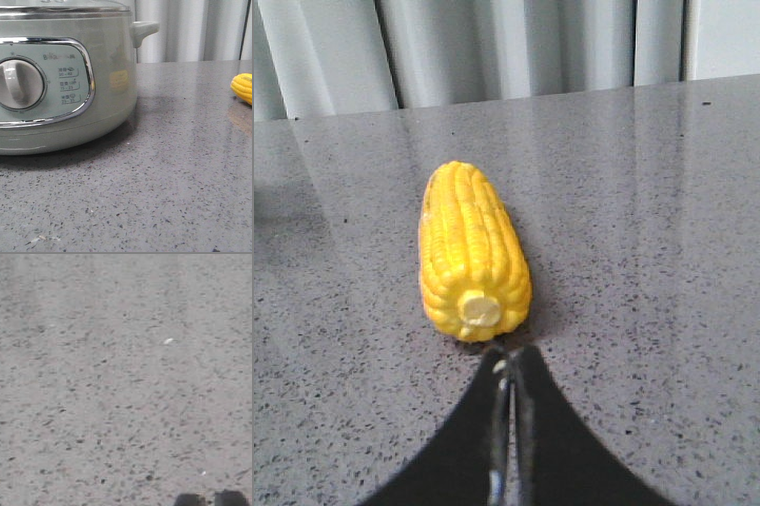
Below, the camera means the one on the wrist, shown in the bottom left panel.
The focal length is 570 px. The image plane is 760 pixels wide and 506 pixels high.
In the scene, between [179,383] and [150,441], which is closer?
[150,441]

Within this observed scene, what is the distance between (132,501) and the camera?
0.187 meters

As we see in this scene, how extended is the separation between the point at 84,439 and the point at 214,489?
0.056m

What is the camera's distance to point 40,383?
0.834 ft

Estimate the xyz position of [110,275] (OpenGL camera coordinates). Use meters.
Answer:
(-0.009, 0.063, -0.352)

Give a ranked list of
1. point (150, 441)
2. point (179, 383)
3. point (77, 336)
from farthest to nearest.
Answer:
point (77, 336) > point (179, 383) > point (150, 441)

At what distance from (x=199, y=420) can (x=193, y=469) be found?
28mm

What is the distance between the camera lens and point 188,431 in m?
0.215

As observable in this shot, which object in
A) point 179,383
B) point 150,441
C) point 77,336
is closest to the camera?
point 150,441

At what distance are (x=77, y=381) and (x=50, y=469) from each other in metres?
0.056

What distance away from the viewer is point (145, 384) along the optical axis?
0.804 feet

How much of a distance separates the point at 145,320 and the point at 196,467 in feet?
0.379

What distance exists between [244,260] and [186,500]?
0.880ft

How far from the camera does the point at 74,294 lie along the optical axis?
0.331 meters

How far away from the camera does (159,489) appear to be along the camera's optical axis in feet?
0.626

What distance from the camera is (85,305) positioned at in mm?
318

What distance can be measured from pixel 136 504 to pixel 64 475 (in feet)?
0.099

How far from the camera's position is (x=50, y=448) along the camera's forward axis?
0.216 metres

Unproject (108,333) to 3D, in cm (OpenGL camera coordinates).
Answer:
(-0.8, 2.3, -28.7)

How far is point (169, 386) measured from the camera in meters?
0.241

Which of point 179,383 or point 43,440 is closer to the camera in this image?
point 43,440

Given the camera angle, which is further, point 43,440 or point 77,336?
point 77,336

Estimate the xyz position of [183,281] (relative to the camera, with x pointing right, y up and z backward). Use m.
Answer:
(0.034, 0.057, -0.333)
